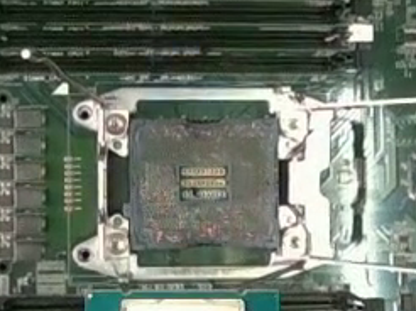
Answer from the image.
Query: Before I do anything, I need to know how wide the open socket at column 200, row 183 is. Roughly is fine. Tell me briefly.
Result: Just about 9 cm.
Query: Depth reading at the open socket at column 200, row 183? Roughly is fine. Tell me briefly.
Result: 27 cm or so.
